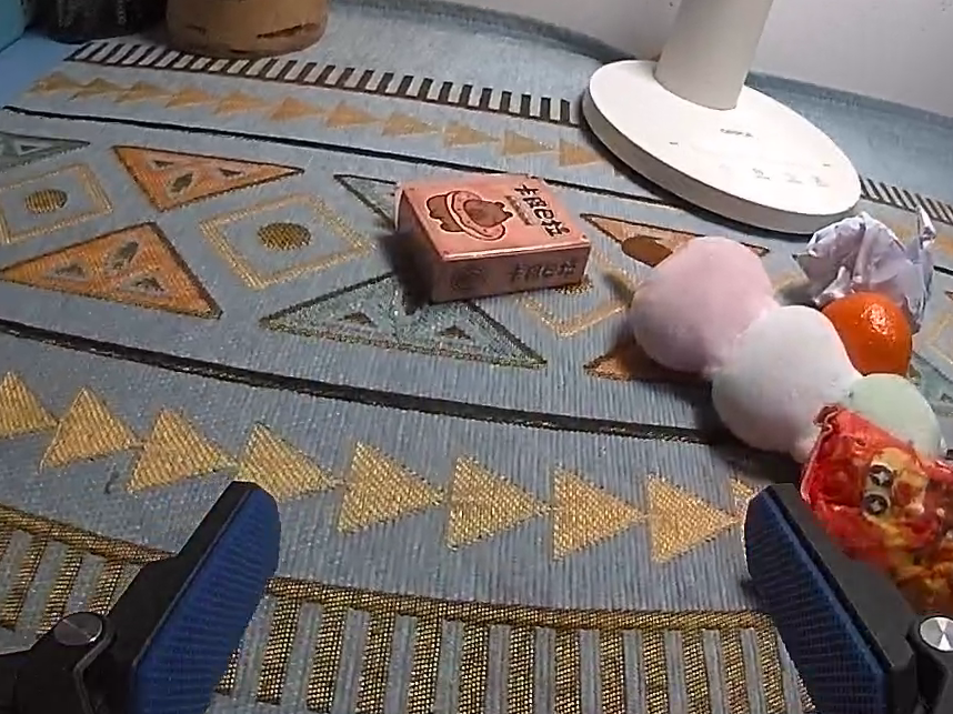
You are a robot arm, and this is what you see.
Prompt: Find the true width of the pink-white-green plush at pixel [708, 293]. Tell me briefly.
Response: The pink-white-green plush at pixel [708, 293]: about 3.3 cm.

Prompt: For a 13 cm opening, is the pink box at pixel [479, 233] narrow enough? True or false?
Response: True.

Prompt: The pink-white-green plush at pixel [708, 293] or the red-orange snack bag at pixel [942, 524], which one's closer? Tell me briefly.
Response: The red-orange snack bag, I think.

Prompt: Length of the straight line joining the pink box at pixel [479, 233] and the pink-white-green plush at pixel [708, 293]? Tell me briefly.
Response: It comes to 7.4 cm.

